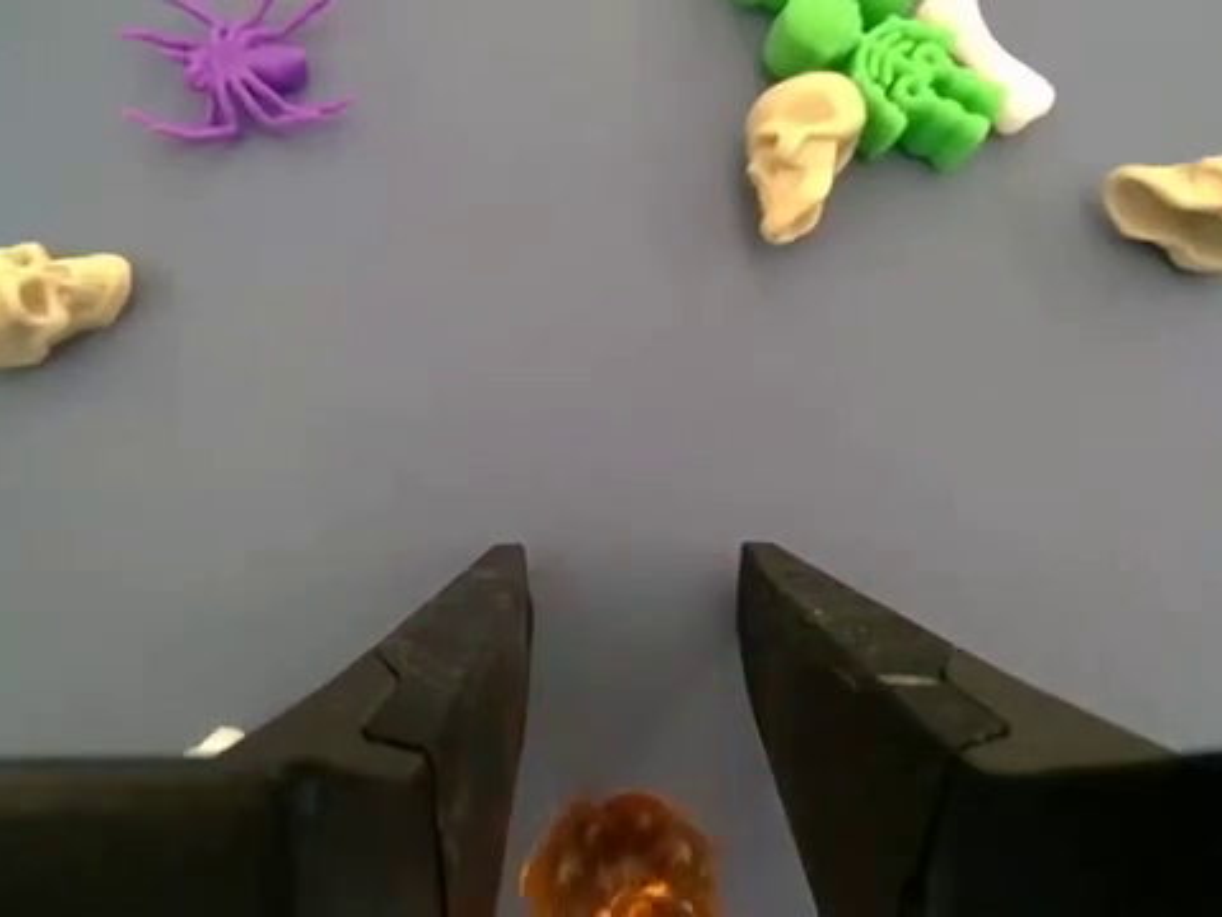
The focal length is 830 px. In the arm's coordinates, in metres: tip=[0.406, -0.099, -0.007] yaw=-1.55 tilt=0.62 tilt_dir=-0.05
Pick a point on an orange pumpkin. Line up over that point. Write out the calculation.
Orange pumpkin: pixel (612, 862)
Going straight down, the gripper lands at: (623, 597)
Offset right in the picture ≈ -0.002 m
Offset up in the picture ≈ -0.033 m
Picture right, in the arm's axes = (cos(yaw), sin(yaw)) = (cos(-1.55), sin(-1.55)) = (0.021, -1.000)
Picture up, in the arm's axes = (-sin(yaw), cos(yaw)) = (1.000, 0.021)
Move = offset right · picture right + offset up · picture up = -0.002 · (0.021, -1.000) + (-0.033) · (1.000, 0.021) = (-0.033, 0.001) m
Goal = tip + move = (0.406, -0.099) + (-0.033, 0.001) = (0.373, -0.098) m
Distance to move = √((-0.033)² + 0.001²) = 0.033 m
Lined up already (within 0.02 m)? 0.033 ≥ 0.02, so no
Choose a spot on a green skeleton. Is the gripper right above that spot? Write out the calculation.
Green skeleton: pixel (884, 62)
Going straight down, the gripper lands at: (623, 597)
Offset right in the picture ≈ 0.038 m
Offset up in the picture ≈ 0.074 m
Picture right, in the arm's axes = (cos(yaw), sin(yaw)) = (cos(-1.55), sin(-1.55)) = (0.021, -1.000)
Picture up, in the arm's axes = (-sin(yaw), cos(yaw)) = (1.000, 0.021)
Move = offset right · picture right + offset up · picture up = 0.038 · (0.021, -1.000) + 0.074 · (1.000, 0.021) = (0.075, -0.036) m
Goal = tip + move = (0.406, -0.099) + (0.075, -0.036) = (0.481, -0.135) m
Distance to move = √(0.075² + (-0.036)²) = 0.083 m
Lined up (within 0.02 m)? 0.083 ≥ 0.02, so no
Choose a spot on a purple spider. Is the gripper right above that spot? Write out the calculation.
Purple spider: pixel (232, 62)
Going straight down, the gripper lands at: (623, 597)
Offset right in the picture ≈ -0.056 m
Offset up in the picture ≈ 0.075 m
Picture right, in the arm's axes = (cos(yaw), sin(yaw)) = (cos(-1.55), sin(-1.55)) = (0.021, -1.000)
Picture up, in the arm's axes = (-sin(yaw), cos(yaw)) = (1.000, 0.021)
Move = offset right · picture right + offset up · picture up = -0.056 · (0.021, -1.000) + 0.075 · (1.000, 0.021) = (0.074, 0.058) m
Goal = tip + move = (0.406, -0.099) + (0.074, 0.058) = (0.480, -0.041) m
Distance to move = √(0.074² + 0.058²) = 0.094 m
Lined up (within 0.02 m)? 0.094 ≥ 0.02, so no
